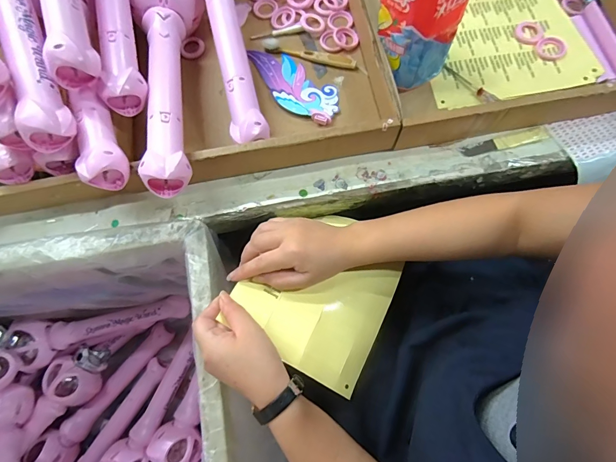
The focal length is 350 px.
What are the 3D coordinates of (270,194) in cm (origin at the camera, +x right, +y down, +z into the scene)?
(-4.9, -4.7, 44.4)

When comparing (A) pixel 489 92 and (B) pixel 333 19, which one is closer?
(A) pixel 489 92

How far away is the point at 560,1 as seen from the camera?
1.701 feet

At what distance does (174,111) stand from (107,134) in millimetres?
75

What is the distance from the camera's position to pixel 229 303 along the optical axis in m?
0.364

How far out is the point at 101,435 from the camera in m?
0.667

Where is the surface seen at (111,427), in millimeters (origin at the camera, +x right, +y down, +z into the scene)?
(-383, 383, 673)

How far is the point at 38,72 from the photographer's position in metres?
0.344

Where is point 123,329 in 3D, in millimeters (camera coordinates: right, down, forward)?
(-360, 191, 674)

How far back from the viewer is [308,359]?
1.226 feet

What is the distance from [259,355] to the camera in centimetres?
32.3

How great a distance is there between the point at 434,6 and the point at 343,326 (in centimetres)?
35.4

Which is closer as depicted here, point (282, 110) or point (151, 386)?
point (282, 110)

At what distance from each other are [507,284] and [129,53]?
0.566 meters

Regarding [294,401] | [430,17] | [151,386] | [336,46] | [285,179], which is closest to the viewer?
[294,401]

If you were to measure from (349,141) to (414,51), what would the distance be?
129mm

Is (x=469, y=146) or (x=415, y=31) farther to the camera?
(x=469, y=146)

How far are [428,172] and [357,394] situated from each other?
11.18 inches

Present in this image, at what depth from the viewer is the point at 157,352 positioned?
73.1cm

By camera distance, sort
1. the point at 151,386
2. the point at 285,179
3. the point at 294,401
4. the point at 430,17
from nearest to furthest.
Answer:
1. the point at 294,401
2. the point at 430,17
3. the point at 285,179
4. the point at 151,386

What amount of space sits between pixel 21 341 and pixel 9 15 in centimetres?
56.9

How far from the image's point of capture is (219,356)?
31.6cm

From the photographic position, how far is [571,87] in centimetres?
46.3
